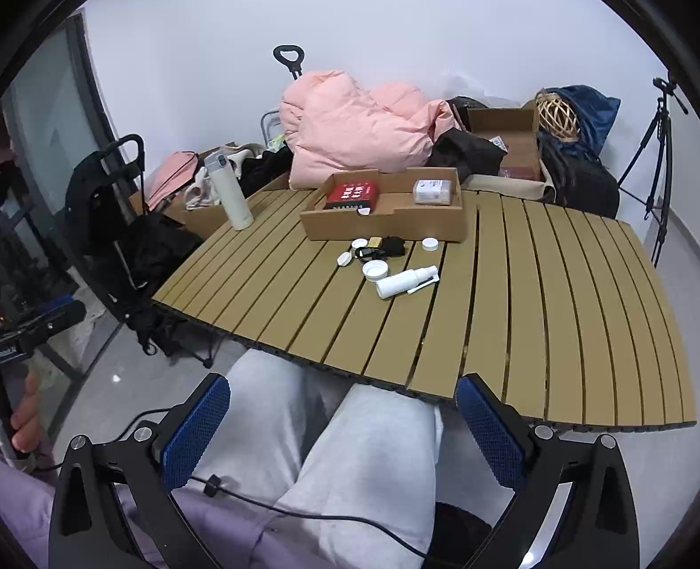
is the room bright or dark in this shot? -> bright and evenly lit
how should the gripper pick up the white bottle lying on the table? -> close the jaws gently across the middle of its body so it doesn't roll or get squeezed.
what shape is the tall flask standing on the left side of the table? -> it's a tall, slim cylinder.
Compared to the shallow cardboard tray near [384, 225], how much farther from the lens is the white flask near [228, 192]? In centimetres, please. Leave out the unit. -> 13.3
